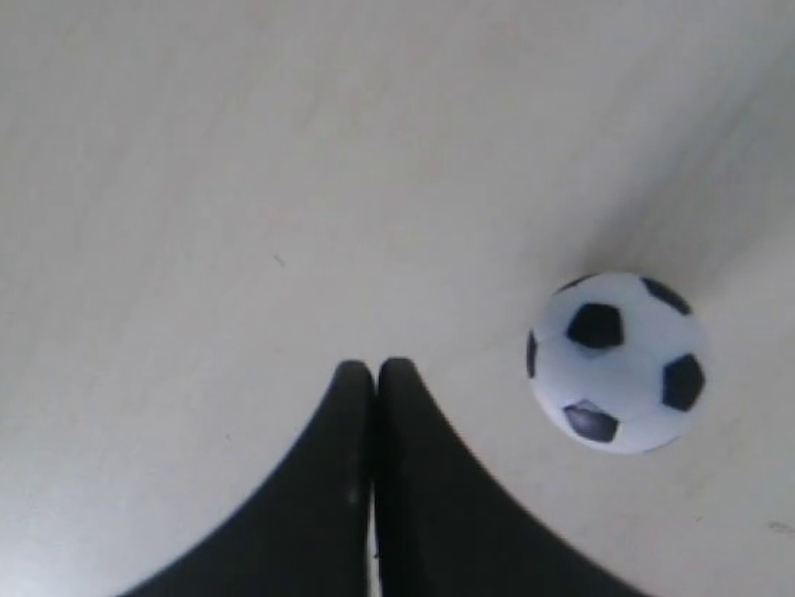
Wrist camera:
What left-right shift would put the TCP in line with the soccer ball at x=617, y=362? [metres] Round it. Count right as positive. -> +0.04
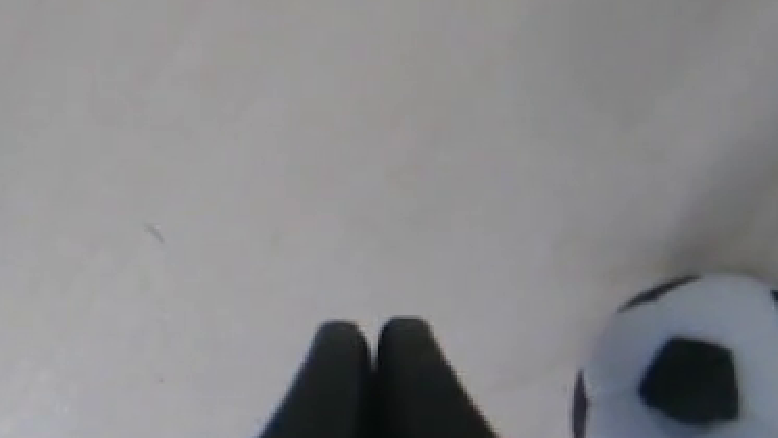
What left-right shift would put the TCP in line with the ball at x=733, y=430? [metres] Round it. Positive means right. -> +0.04
